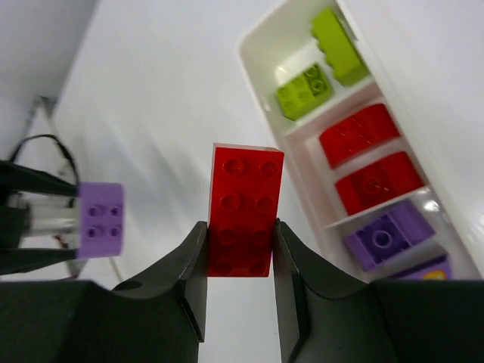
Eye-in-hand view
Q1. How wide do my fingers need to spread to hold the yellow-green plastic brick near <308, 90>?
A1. about 1.9 in

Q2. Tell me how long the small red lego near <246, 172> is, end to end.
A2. about 2.4 in

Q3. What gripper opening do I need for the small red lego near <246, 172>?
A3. about 1.2 in

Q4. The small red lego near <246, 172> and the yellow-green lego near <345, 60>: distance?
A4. about 6.6 in

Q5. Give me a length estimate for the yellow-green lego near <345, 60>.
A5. about 2.7 in

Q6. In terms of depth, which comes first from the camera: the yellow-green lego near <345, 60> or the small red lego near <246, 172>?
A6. the small red lego

